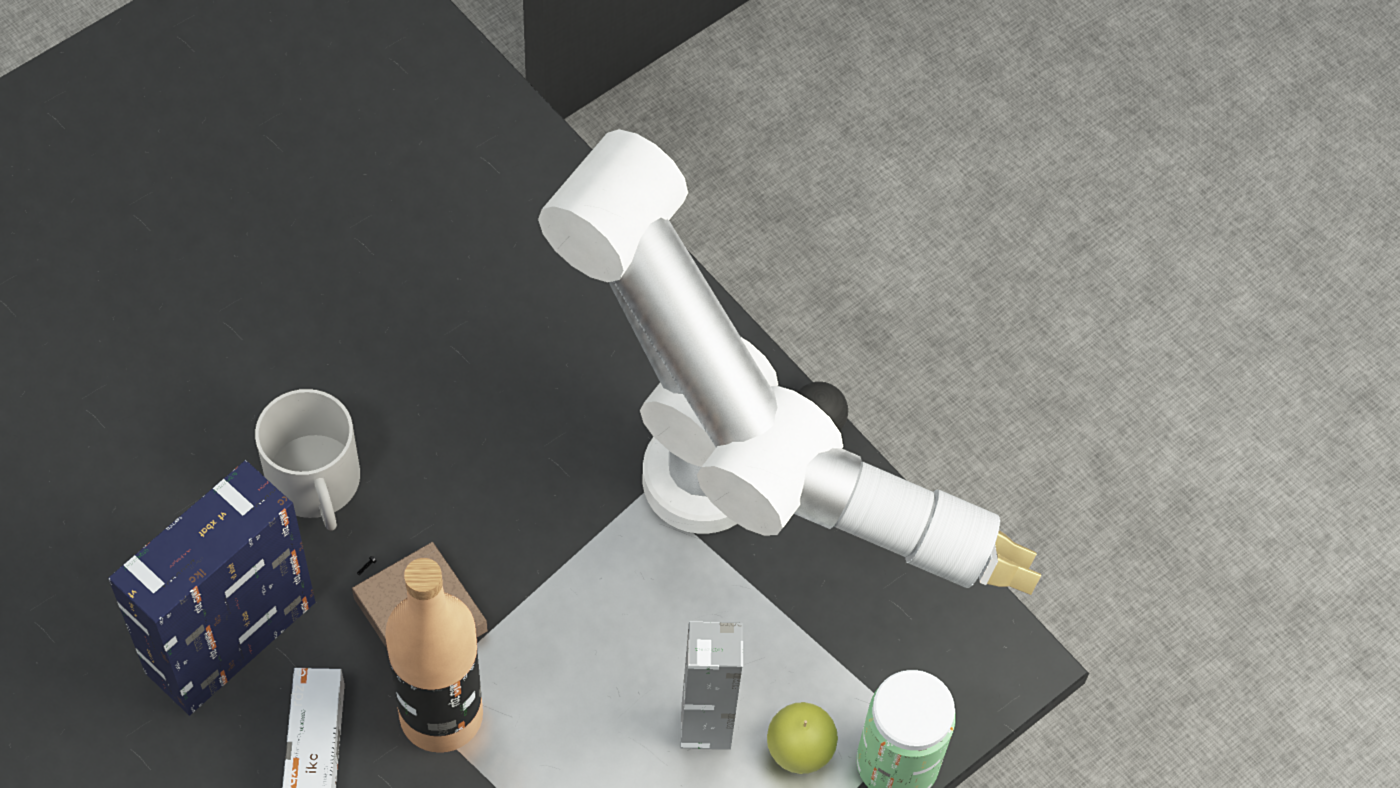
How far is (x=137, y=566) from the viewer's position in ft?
7.069

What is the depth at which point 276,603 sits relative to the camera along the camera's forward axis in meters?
2.303

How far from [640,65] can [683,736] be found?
1.431m

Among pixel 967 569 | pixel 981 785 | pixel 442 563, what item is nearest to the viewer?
pixel 967 569

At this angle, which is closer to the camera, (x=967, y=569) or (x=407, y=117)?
(x=967, y=569)

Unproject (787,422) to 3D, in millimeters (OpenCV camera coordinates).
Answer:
(73, 24, 2138)

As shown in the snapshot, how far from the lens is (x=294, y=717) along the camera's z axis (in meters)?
2.278

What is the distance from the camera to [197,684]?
228.2 cm

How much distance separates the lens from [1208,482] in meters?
3.243

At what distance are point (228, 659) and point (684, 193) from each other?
1.973ft

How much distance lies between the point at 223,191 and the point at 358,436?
0.318 meters

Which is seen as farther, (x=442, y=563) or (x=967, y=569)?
(x=442, y=563)

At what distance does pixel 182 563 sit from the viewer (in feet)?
7.079

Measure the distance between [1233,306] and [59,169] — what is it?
156.8 cm

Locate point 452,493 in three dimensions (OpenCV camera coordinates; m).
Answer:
(-0.236, 0.095, 2.434)

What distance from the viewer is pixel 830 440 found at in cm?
215.4

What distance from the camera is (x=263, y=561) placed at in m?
2.221

